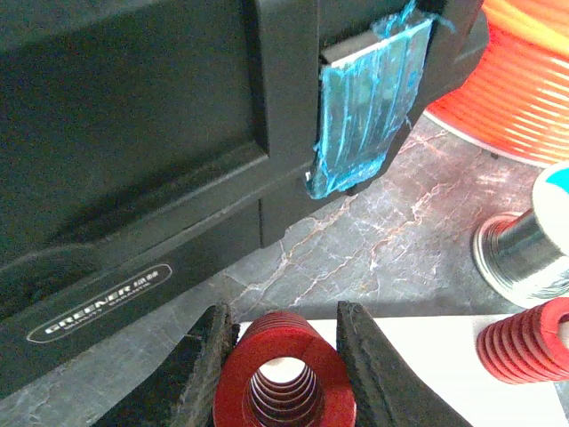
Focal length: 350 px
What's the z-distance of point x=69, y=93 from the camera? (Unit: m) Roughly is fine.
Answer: It's 0.07 m away.
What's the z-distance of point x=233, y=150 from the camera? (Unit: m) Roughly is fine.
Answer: It's 0.12 m away.
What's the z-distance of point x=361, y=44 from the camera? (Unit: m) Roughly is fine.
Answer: It's 0.10 m away.
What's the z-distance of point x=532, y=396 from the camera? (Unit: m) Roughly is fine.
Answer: It's 0.17 m away.
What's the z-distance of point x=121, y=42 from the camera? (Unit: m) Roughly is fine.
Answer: It's 0.07 m away.
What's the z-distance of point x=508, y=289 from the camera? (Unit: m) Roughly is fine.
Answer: It's 0.21 m away.
